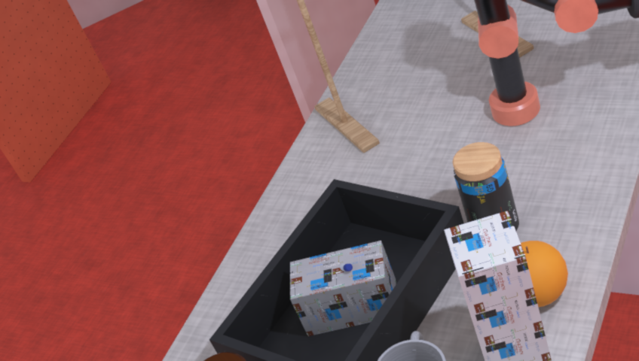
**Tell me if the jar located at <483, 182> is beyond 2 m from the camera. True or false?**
false

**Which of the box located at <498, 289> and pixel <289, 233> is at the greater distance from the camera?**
pixel <289, 233>

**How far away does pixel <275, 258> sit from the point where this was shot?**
1.35 m

